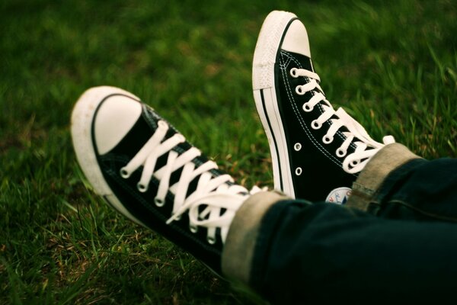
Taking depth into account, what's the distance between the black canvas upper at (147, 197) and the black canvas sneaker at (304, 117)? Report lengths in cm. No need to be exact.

My estimate is 21 centimetres.

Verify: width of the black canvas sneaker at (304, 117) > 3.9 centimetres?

Yes.

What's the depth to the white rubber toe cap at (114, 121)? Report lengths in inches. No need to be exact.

Approximately 27 inches.

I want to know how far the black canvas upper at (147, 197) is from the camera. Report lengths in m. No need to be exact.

It's 0.70 metres away.

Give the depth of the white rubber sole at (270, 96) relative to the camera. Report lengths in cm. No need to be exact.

It's roughly 81 centimetres from the lens.

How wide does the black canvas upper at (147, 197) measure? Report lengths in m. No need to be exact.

Around 0.09 metres across.

